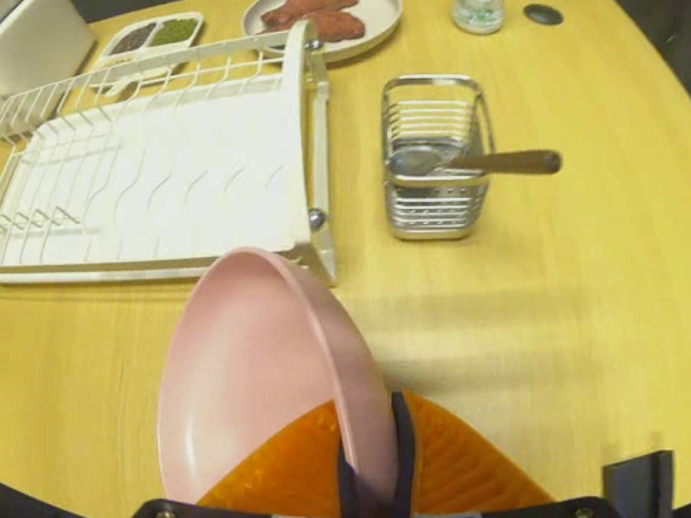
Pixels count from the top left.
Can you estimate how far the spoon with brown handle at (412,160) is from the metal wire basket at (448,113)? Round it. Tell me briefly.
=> 5 cm or so.
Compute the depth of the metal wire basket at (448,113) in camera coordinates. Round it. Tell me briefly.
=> Maybe 34 cm.
